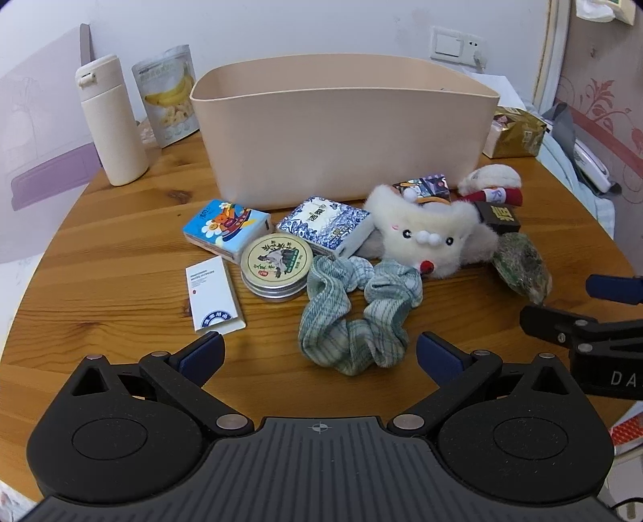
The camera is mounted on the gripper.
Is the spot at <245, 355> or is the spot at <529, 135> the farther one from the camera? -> spot at <529, 135>
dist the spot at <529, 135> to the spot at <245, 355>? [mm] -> 466
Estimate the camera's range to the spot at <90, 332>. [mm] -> 183
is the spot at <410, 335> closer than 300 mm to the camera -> yep
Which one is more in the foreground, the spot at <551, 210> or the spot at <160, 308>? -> spot at <160, 308>
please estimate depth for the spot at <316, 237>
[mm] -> 210
